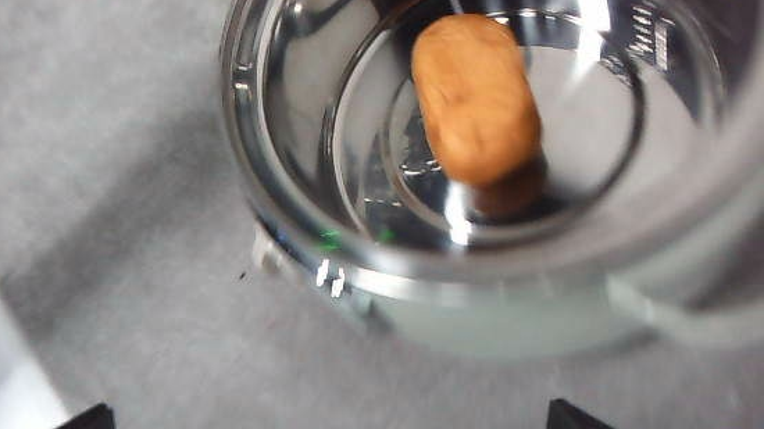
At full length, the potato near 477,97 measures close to 3.3 inches.
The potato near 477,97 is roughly 1.9 inches across.
